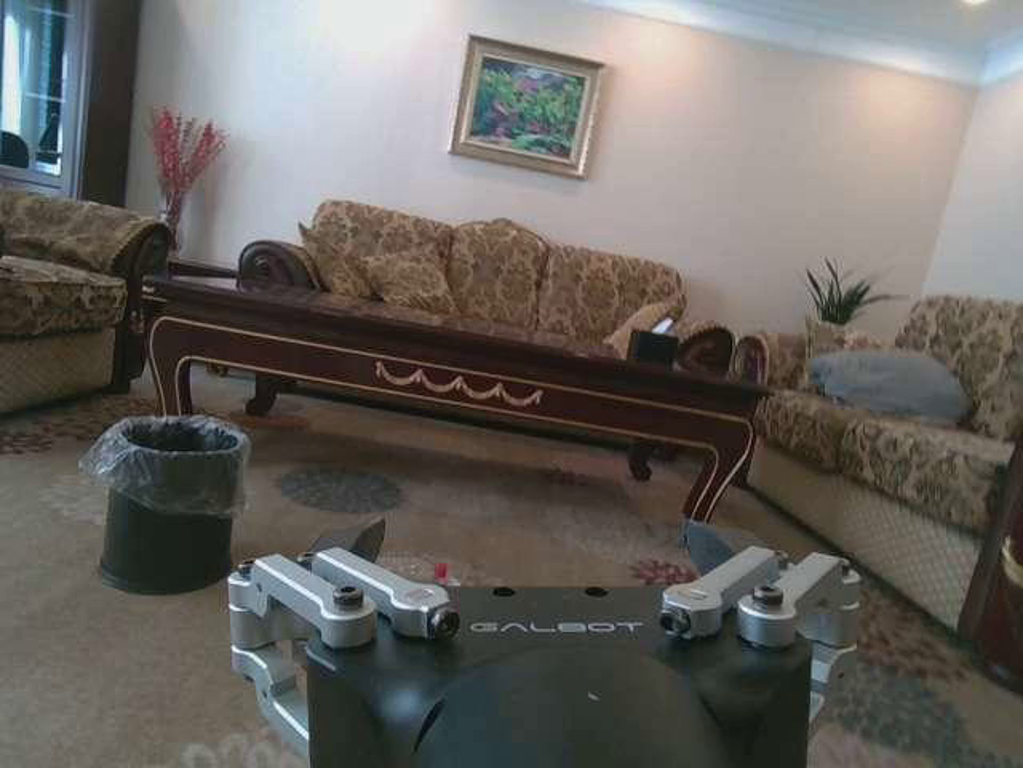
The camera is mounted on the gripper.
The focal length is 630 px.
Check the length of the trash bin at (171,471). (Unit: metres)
0.333 m
